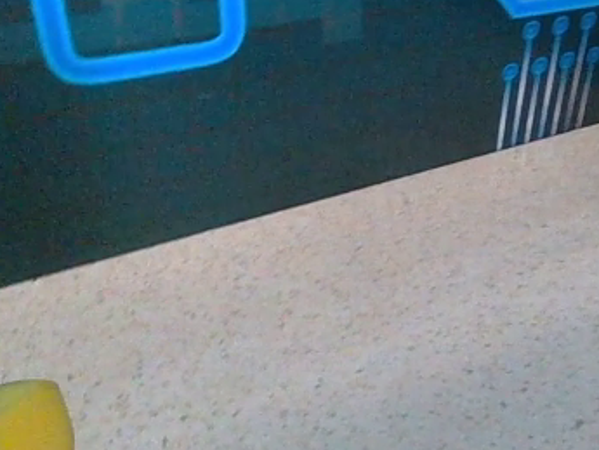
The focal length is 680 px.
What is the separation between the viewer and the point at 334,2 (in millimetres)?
502

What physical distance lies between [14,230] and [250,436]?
22.4 cm

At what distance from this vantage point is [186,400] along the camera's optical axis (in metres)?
0.43

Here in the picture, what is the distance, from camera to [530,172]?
62.8 cm

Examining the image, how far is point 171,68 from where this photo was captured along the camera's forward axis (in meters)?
0.48

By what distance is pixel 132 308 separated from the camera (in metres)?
0.50

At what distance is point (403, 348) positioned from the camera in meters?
0.46

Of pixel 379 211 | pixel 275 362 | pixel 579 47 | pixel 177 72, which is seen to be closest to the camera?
pixel 275 362

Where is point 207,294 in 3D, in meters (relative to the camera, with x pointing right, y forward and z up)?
(-0.065, 0.506, -0.049)

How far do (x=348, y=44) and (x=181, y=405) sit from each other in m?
0.29

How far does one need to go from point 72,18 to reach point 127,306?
197mm

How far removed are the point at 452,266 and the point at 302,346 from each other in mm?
140

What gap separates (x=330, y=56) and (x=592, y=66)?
31.0 centimetres

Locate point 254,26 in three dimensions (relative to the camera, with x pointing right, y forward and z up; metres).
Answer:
(-0.032, 0.487, 0.143)

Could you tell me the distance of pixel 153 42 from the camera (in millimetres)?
465

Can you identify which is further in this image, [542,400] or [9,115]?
[9,115]

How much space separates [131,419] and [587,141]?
515 mm

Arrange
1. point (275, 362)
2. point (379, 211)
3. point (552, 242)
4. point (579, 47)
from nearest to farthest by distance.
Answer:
point (275, 362) → point (552, 242) → point (379, 211) → point (579, 47)

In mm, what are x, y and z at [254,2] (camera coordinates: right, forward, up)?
(-32, 477, 157)

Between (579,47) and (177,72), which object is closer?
(177,72)

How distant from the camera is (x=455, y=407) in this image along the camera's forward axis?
16.42 inches

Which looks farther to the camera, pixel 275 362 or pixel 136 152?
pixel 136 152

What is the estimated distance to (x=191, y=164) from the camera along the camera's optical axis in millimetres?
527
